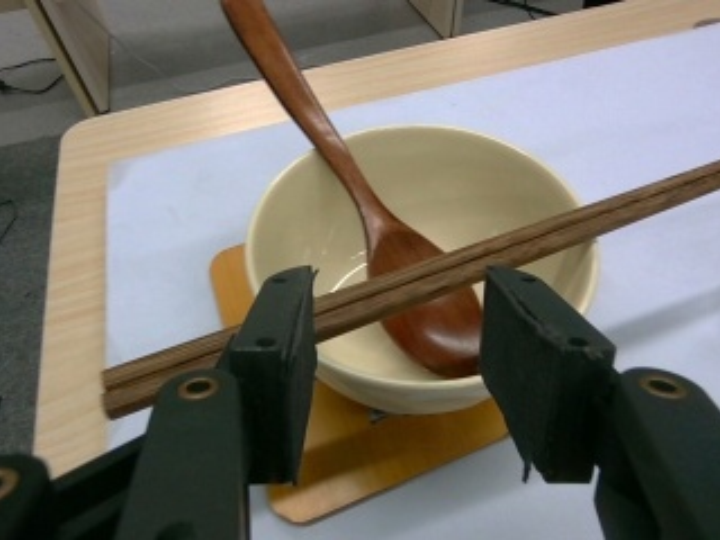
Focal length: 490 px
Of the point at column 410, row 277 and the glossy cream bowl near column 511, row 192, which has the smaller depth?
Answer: The point at column 410, row 277.
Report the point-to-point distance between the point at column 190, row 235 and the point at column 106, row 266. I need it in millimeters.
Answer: 46 millimetres.
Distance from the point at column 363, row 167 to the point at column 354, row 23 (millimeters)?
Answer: 1865 millimetres.
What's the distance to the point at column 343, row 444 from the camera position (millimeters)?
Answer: 192 millimetres.
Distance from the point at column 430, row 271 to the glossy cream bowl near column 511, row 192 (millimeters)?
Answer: 74 millimetres.
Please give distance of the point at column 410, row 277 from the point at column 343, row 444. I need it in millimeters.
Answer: 82 millimetres.
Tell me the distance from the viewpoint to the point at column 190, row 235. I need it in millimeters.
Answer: 271 millimetres.
